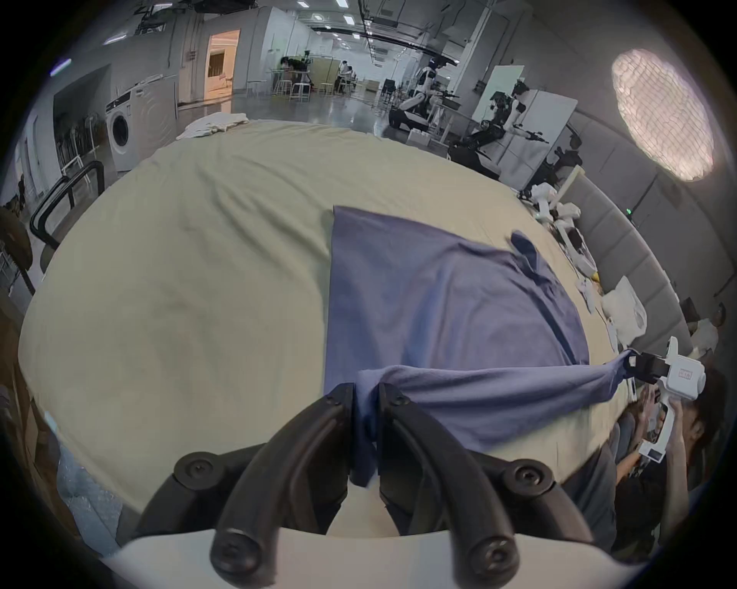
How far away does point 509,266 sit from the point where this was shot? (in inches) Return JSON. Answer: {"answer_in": 16.4}
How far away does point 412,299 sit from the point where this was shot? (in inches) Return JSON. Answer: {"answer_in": 11.3}
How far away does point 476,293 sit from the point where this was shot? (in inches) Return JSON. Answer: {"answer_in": 13.1}
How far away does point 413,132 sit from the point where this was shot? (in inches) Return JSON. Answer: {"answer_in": 104.6}
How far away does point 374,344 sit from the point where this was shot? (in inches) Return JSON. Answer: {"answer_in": 9.2}
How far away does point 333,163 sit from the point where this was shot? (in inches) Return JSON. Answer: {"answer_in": 18.9}
